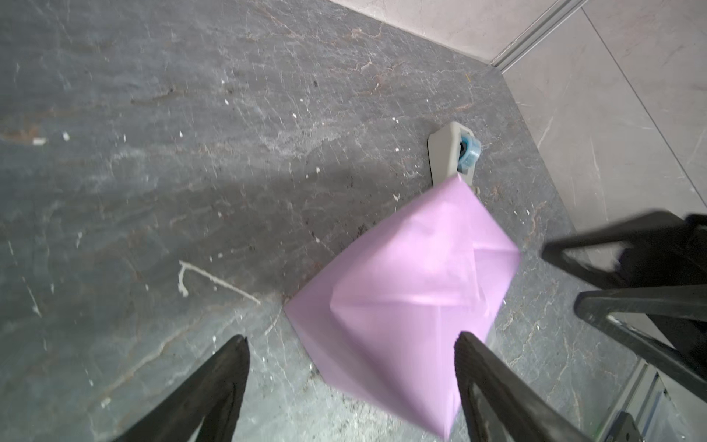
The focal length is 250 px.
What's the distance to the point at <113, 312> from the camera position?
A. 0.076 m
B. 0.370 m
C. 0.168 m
C

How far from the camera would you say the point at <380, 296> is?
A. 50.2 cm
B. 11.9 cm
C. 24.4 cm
B

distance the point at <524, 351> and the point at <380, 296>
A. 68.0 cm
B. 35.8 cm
B

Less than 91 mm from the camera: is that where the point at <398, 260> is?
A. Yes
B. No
B

